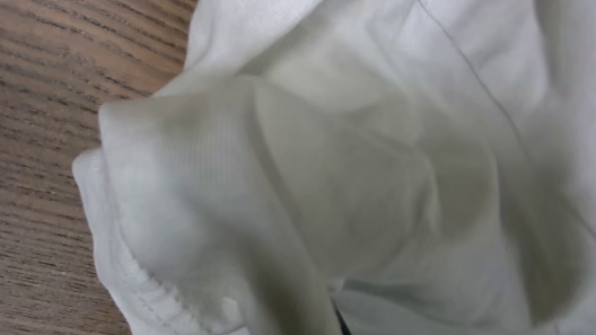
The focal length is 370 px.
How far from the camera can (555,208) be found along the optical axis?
0.367 feet

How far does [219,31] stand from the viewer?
0.277 ft

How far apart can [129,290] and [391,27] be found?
9.2 cm

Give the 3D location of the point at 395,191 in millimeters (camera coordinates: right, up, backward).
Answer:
(26, -6, -98)

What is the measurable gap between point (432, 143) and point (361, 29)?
0.118 ft

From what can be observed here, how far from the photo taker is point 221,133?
8.6 cm

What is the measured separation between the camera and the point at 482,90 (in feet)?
0.333

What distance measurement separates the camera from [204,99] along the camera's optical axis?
0.086m

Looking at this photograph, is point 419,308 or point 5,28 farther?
point 419,308

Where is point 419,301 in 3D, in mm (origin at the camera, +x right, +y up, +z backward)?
(36, -39, -105)

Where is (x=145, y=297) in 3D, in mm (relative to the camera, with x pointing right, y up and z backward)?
(-37, -32, -88)

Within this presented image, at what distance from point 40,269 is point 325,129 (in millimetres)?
77

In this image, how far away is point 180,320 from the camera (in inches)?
3.58

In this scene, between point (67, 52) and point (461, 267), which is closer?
point (67, 52)

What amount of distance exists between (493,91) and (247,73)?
0.069 m

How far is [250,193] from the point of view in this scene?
0.295 feet

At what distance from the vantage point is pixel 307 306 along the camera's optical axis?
8.2cm

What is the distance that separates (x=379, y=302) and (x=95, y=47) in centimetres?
9.7

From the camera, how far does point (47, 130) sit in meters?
0.083

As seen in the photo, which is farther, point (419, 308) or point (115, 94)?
point (419, 308)
